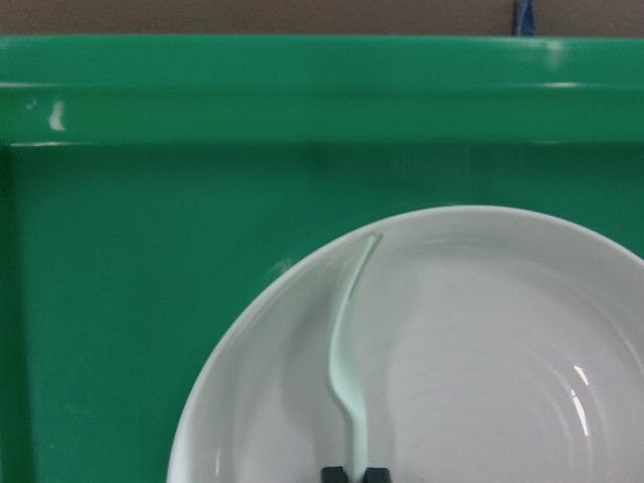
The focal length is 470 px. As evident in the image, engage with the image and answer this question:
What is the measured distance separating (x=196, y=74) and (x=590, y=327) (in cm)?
14.5

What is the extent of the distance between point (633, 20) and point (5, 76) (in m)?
0.197

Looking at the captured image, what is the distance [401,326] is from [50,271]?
117 millimetres

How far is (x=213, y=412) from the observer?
14.6cm

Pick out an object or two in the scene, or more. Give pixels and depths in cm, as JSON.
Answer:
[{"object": "pale whitish-blue translucent plastic fork", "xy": [339, 367], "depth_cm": 15.3}]

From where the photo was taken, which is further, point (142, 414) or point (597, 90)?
point (142, 414)

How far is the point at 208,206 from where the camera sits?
15.5cm

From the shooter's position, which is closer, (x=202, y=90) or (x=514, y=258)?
(x=202, y=90)

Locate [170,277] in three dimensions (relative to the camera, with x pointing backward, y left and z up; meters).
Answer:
(-0.156, 0.051, -0.011)

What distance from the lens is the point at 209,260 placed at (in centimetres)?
15.6

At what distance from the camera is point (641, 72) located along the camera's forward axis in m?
0.127

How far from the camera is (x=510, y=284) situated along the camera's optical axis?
0.154m

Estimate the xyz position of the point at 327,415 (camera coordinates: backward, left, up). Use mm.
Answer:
(-155, -2, -57)

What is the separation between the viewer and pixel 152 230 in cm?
15.5

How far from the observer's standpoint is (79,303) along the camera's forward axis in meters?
0.155

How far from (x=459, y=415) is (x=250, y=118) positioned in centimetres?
11.9

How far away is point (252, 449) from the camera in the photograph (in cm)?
15.4
